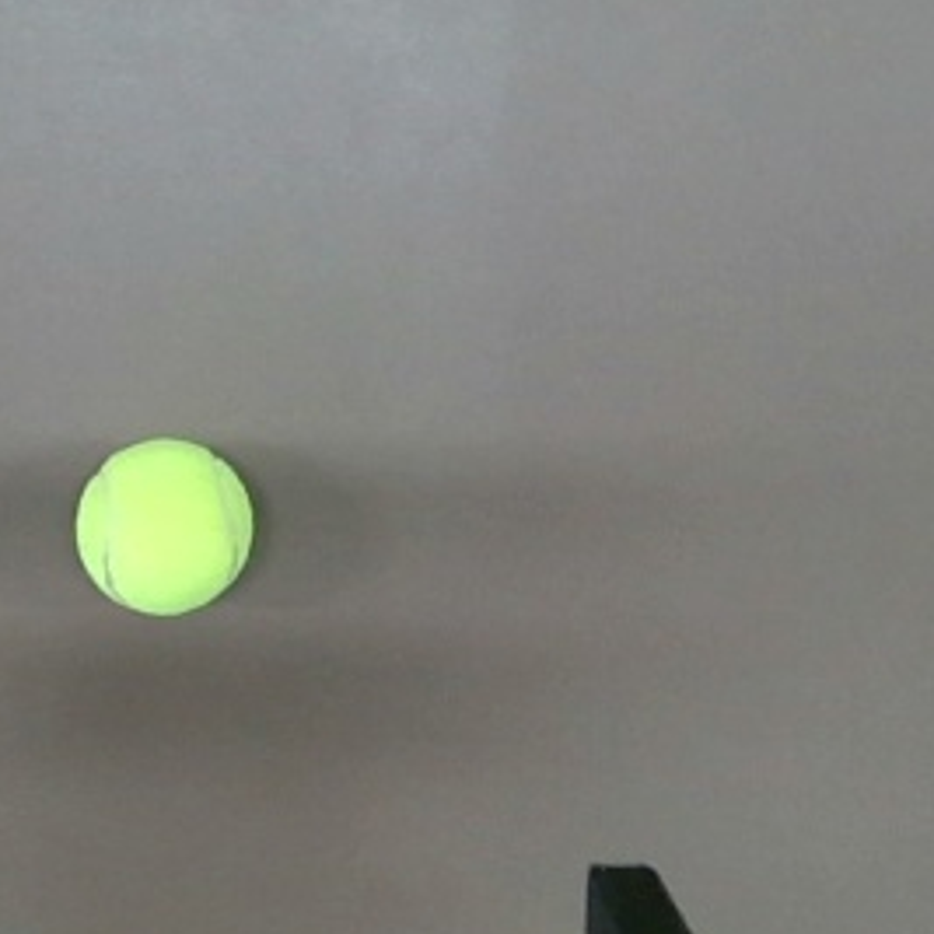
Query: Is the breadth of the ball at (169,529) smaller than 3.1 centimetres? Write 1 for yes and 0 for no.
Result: 0
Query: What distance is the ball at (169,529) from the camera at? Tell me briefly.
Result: Roughly 47.5 centimetres.
